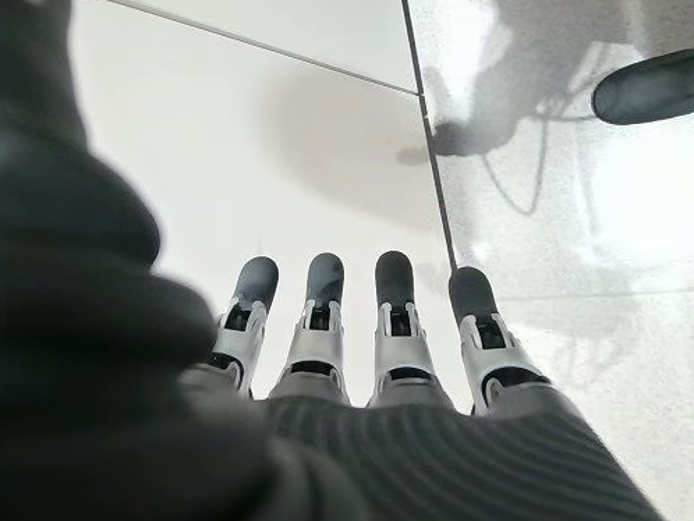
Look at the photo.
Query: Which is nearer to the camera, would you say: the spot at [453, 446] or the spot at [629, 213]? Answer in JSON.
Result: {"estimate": "spot at [453, 446]"}
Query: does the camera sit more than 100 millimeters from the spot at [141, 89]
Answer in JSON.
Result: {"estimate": true}
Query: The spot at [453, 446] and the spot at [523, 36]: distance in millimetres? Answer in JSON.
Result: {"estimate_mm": 572}
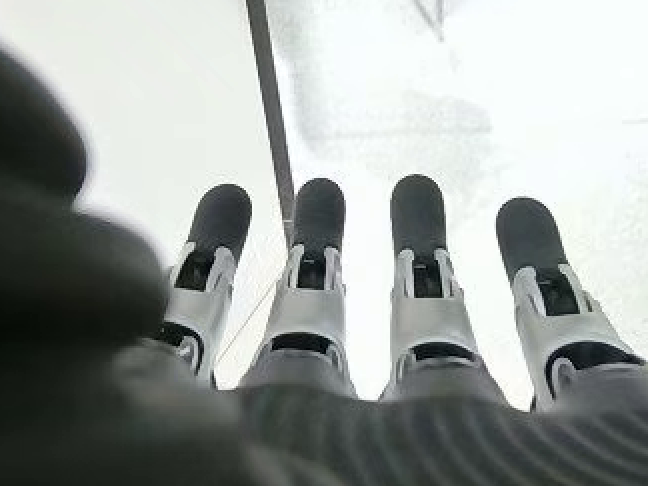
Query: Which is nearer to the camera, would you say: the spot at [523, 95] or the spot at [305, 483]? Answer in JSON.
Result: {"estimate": "spot at [305, 483]"}
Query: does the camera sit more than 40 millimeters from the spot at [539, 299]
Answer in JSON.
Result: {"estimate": true}
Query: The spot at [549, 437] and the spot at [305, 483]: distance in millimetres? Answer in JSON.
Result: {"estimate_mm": 27}
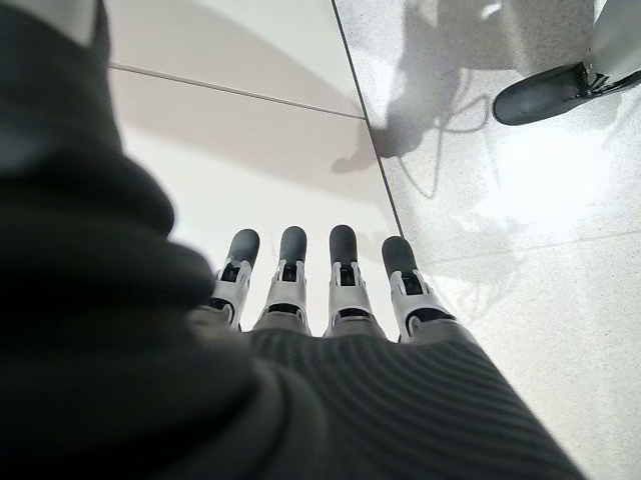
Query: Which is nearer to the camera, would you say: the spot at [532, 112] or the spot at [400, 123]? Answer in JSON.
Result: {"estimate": "spot at [532, 112]"}
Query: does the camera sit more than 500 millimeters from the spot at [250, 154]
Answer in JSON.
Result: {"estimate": false}
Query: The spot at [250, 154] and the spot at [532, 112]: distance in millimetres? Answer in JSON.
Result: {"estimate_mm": 415}
